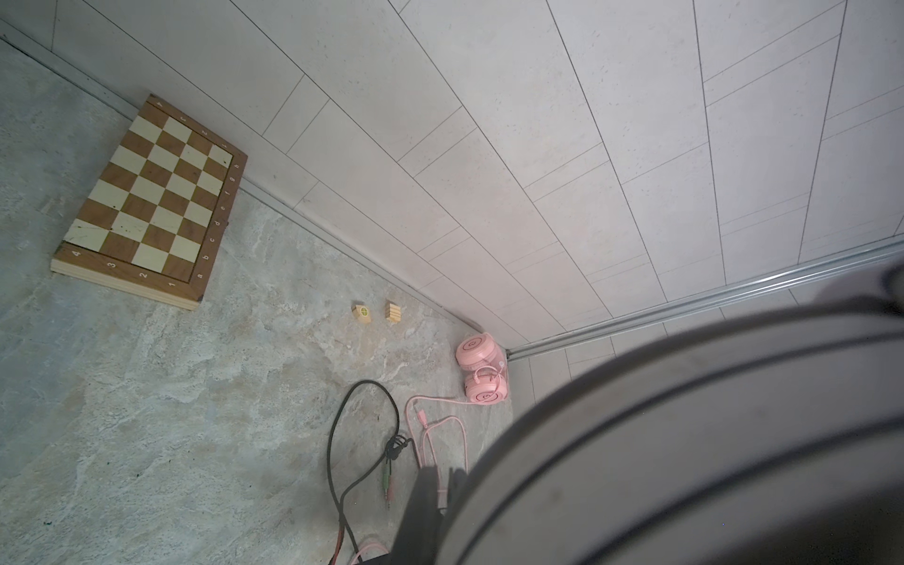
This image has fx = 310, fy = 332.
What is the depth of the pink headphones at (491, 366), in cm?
79.8
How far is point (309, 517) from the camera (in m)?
0.423
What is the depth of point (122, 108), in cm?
40.2
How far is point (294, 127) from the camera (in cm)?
46.1
